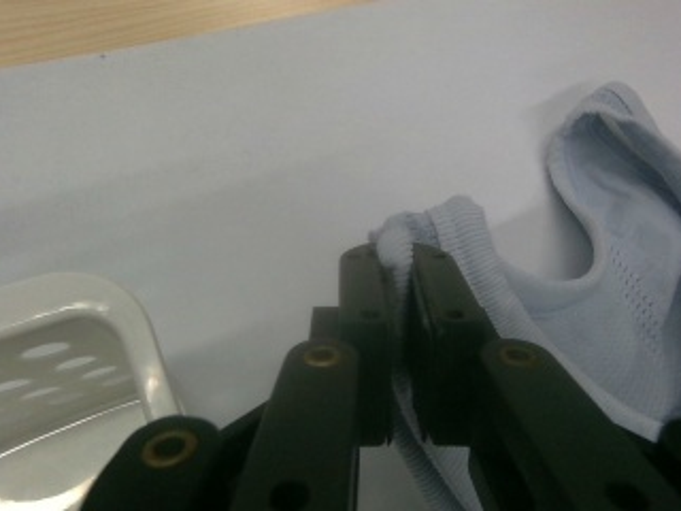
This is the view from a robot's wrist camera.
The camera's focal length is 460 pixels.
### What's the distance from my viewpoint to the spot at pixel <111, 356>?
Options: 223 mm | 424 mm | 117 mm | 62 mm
117 mm

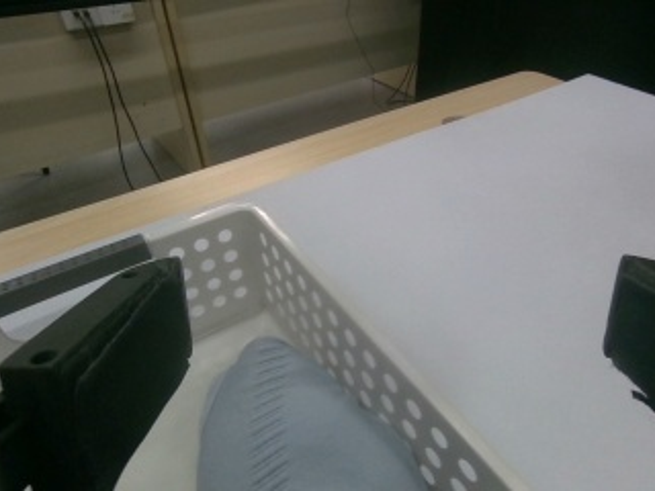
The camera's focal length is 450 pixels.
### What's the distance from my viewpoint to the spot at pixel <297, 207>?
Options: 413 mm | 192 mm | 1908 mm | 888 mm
413 mm

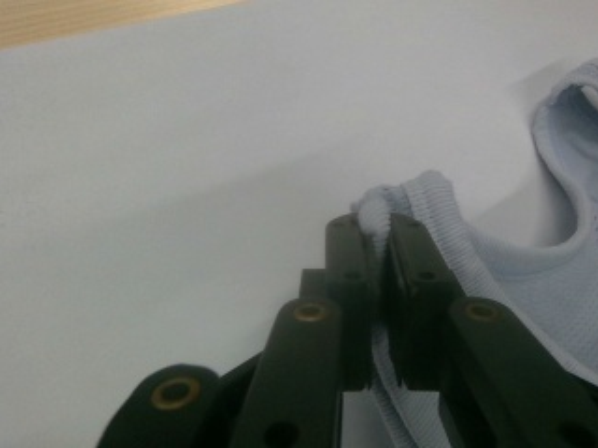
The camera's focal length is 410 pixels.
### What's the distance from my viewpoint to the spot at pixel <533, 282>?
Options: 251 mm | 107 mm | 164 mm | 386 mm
164 mm

